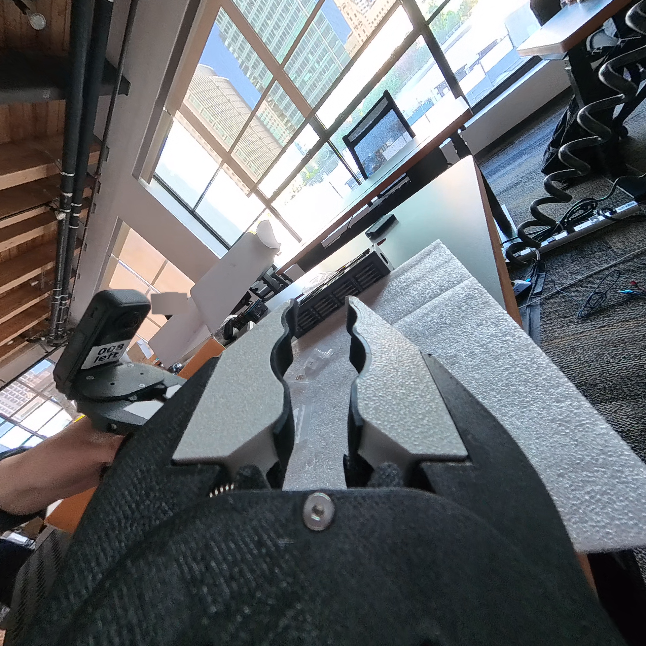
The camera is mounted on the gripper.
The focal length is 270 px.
<question>Based on this photo, what's the distance between the spot at (209, 134) and the grey desk near (444, 216)?</question>
<answer>14.0 feet</answer>
<question>Can you estimate how far the spot at (39, 19) is from the spot at (118, 123)?</question>
<answer>4.5 feet</answer>
<question>The spot at (39, 19) further away than the grey desk near (444, 216)? Reply YES or NO.</question>
<answer>YES</answer>
<question>depth check: the spot at (175, 33) vs the spot at (203, 168), which is farther</question>
<answer>the spot at (203, 168)</answer>
<question>Between the spot at (537, 374) and the spot at (175, 33), how far is it?</question>
<answer>13.7 feet</answer>
<question>For this image, determine the depth of the spot at (537, 374).</question>
<answer>0.4 feet</answer>
<question>What is the distance between the camera and the spot at (209, 134)?</question>
<answer>11.6 feet</answer>
